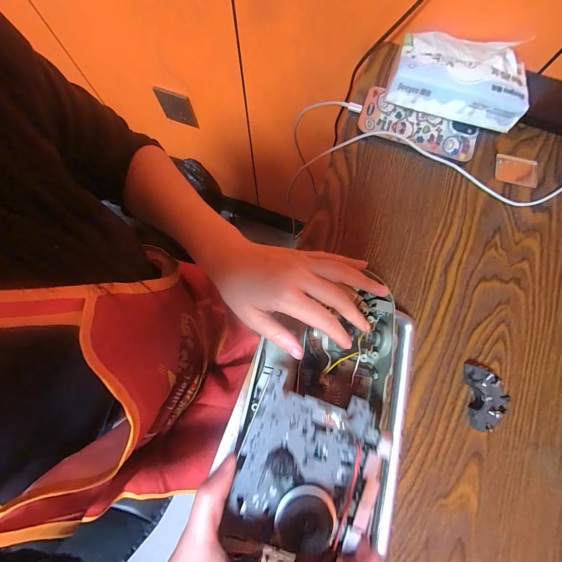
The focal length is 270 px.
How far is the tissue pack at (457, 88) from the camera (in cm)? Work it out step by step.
Edge pixels: (394, 71), (529, 103)
Real span ≈ 16.3 cm
Span in the image = √((529 - 394)² + (103 - 71)²) = 139 px
Distance = focal length · real span / span in the image = 270 · 16.3 / 139 = 31.7 cm
